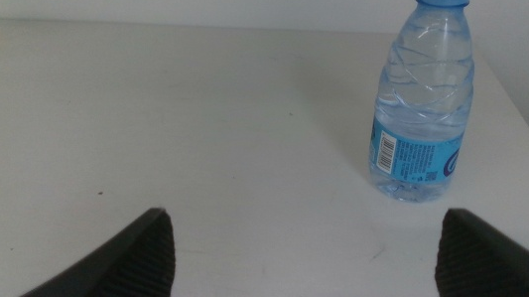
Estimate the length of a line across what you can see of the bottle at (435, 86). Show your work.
Physical size ≈ 6.1 cm
Endpoints: (380, 77), (471, 93)
Size in the image = sqrt((471 - 380)^2 + (93 - 77)^2) = 92 px
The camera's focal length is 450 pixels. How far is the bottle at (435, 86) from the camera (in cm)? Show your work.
Depth = focal length * physical size / size in the image = 450 * 6.1 / 92 = 29.8 cm
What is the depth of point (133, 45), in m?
0.577
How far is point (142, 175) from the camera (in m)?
0.368
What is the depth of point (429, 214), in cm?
33.3
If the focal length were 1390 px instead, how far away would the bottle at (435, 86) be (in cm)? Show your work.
Depth = focal length * physical size / size in the image = 1390 * 6.1 / 92 = 92.2 cm
